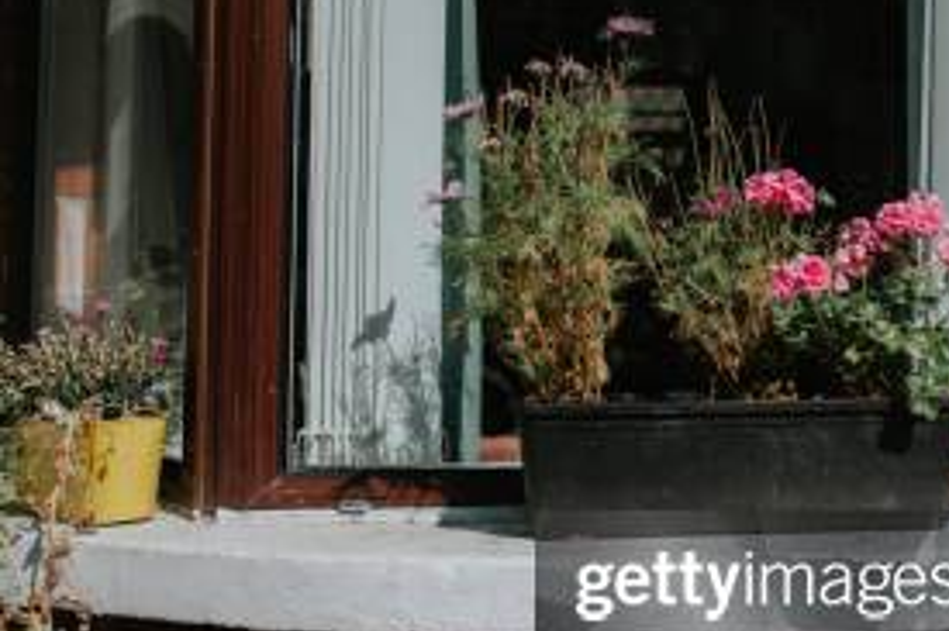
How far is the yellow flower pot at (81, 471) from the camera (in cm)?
250.0
